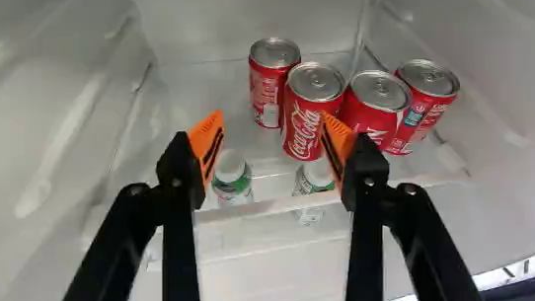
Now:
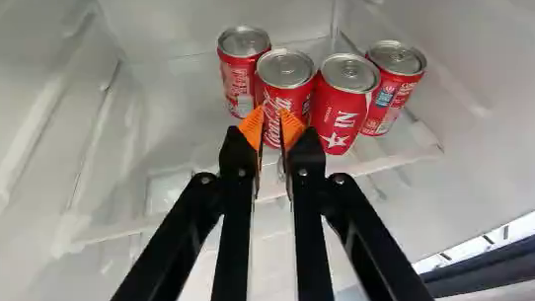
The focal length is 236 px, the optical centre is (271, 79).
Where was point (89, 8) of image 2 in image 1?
[129, 12]
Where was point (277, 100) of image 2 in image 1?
[307, 112]
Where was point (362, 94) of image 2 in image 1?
[393, 112]
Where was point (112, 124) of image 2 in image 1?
[140, 123]
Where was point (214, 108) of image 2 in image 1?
[238, 114]
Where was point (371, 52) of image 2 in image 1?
[402, 71]
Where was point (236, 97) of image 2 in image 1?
[263, 106]
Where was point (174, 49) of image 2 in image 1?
[201, 55]
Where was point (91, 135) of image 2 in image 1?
[122, 132]
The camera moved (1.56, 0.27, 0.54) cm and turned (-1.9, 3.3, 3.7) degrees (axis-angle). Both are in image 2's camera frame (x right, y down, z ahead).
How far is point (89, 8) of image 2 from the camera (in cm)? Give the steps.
Same point in image 1: (129, 12)
Lens distortion: small
Corrected for the turn = (129, 12) rotated by (1.9, -3.3, -3.7) degrees = (104, 11)
Disparity in x = 104 - 89 = 15 px
Pixels from centre = 104 - 271 = -167 px
Depth = (focal length * move right - pixels from centre * move ahead) / disparity = (236 * 1.56 - (-167) * 0.54) / 15 = (368.16 - (-90.18)) / 15 = 458.34 / 15 = 30.6 cm
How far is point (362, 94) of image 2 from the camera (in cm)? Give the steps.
Same point in image 1: (393, 112)
Lens distortion: small
Corrected for the turn = (393, 112) rotated by (1.9, -3.3, -3.7) degrees = (377, 96)
Disparity in x = 377 - 362 = 15 px
Pixels from centre = 377 - 271 = 106 px
Depth = (focal length * move right - pixels from centre * move ahead) / disparity = (236 * 1.56 - 106 * 0.54) / 15 = (368.16 - 57.24) / 15 = 310.92 / 15 = 20.7 cm
